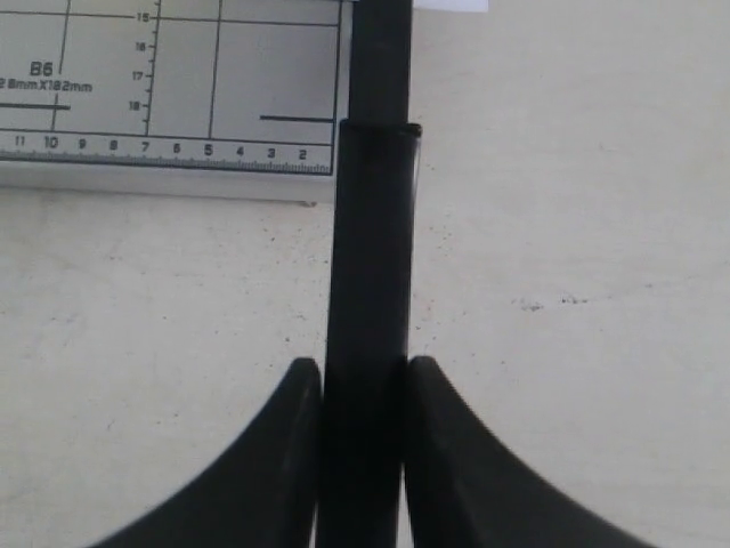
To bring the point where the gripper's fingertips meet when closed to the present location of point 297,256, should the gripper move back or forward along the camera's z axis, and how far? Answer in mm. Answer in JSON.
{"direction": "forward", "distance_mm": 90}

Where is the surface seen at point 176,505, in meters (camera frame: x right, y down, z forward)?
(-0.022, 0.029, 0.065)

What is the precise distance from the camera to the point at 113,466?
0.663 feet

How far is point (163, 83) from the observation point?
17.8 centimetres

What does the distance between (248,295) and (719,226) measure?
0.18 m

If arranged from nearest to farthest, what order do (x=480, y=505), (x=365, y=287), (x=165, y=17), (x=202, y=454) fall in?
(x=480, y=505), (x=365, y=287), (x=165, y=17), (x=202, y=454)

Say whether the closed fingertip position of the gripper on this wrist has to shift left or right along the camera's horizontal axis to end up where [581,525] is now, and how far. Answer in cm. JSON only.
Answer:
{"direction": "right", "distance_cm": 2.4}

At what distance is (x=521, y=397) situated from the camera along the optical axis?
0.20m

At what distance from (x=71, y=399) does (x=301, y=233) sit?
0.335ft

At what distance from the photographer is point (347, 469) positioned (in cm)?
7.6

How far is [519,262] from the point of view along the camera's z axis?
20.9 centimetres

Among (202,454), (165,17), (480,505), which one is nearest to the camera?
(480,505)

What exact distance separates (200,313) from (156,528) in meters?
0.15

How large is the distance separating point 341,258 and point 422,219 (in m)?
0.11

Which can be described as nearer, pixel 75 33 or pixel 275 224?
pixel 75 33

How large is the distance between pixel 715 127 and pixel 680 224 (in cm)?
4.0

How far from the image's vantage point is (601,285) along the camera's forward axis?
0.679ft

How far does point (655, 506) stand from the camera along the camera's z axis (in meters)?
0.20

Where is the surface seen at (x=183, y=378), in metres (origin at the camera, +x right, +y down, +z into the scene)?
(-0.066, 0.047, 0.205)

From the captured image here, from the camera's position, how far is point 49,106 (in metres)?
0.18

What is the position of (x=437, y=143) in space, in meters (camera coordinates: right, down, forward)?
(0.028, -0.041, 0.215)

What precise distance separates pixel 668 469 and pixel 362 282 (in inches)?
6.30

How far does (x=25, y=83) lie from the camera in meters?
0.18

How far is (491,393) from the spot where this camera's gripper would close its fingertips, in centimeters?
9.7

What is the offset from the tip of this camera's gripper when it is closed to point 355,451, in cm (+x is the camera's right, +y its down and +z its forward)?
(-0.1, 0.1, -2.8)

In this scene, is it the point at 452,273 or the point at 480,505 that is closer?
the point at 480,505

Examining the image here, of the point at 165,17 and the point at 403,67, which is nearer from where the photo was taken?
the point at 403,67
